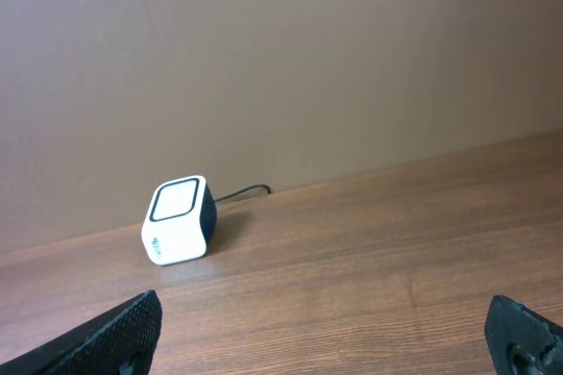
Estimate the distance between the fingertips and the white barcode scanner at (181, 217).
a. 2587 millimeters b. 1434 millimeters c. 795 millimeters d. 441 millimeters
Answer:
d
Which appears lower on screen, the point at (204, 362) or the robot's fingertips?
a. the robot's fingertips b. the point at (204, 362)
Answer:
b
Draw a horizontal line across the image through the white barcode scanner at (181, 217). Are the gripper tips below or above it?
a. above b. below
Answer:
b
